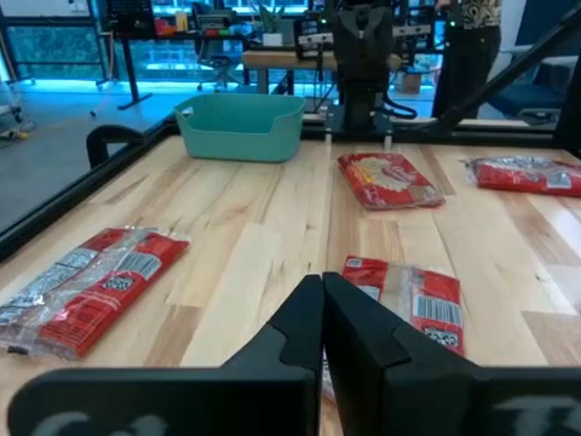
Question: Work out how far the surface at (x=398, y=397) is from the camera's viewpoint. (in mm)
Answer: 53

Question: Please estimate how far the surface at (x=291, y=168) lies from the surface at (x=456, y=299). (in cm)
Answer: 34.7

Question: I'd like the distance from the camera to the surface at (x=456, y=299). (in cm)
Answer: 32.4

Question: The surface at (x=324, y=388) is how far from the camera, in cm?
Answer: 25.0

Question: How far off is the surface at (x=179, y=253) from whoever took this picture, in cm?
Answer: 40.1

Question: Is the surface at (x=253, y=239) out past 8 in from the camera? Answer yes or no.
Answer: yes

